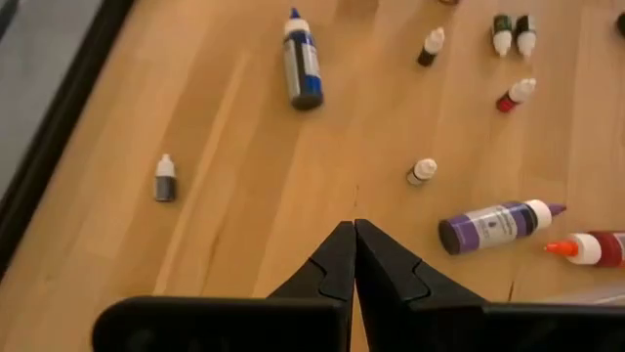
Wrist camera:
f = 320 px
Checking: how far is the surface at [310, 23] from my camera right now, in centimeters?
37.2 centimeters
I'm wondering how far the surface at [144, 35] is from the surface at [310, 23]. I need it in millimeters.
196 millimeters
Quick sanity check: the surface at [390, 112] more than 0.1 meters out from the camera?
yes
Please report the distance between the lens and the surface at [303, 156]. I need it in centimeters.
33.3 centimeters
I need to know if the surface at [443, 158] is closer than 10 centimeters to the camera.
no
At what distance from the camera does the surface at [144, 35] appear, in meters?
0.368 meters
